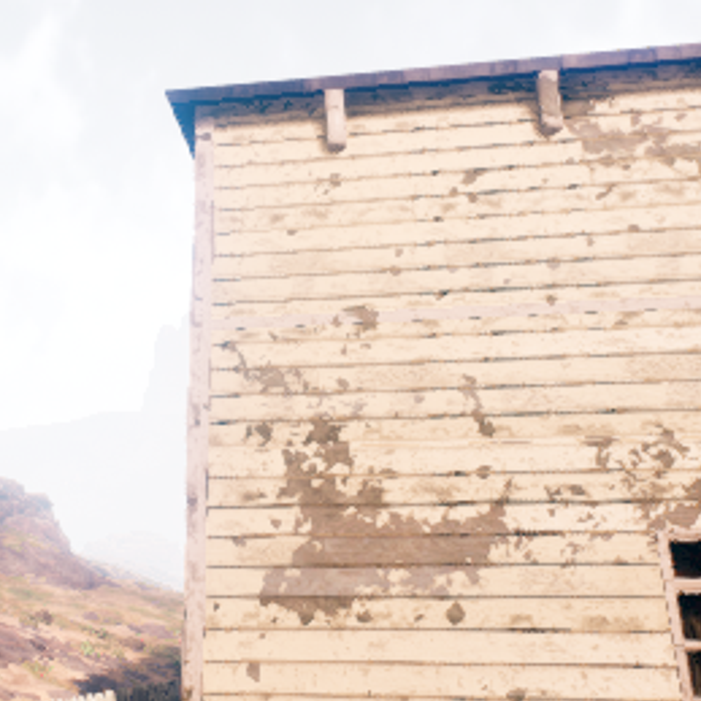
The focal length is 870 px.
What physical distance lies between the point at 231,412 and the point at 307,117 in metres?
2.72

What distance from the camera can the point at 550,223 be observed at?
7.17 m

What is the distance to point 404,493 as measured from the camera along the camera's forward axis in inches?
259

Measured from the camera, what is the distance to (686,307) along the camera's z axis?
6.91m

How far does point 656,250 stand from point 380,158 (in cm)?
230

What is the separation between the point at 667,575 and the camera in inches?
250

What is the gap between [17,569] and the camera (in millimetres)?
54529

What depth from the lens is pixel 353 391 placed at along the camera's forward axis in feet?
22.4

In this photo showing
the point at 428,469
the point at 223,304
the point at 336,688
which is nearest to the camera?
the point at 336,688

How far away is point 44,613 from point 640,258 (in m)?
35.7

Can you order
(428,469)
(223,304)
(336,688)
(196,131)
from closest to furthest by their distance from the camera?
(336,688), (428,469), (223,304), (196,131)

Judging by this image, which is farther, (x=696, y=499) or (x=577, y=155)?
(x=577, y=155)

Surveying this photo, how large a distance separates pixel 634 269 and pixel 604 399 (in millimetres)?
1081

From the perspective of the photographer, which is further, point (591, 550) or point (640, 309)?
point (640, 309)

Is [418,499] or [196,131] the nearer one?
[418,499]

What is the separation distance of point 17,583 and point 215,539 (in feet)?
169

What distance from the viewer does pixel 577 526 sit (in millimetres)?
6476

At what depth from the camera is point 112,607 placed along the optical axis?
5080cm

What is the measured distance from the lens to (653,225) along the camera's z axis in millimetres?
7115

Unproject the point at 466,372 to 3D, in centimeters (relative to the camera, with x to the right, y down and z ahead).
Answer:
(85, 14, 683)

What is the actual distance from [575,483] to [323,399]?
1.91 m

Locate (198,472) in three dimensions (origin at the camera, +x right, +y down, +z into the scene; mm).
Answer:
(-1195, 921, 6649)

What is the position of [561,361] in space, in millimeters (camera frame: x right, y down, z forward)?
(1551, 56, 6841)
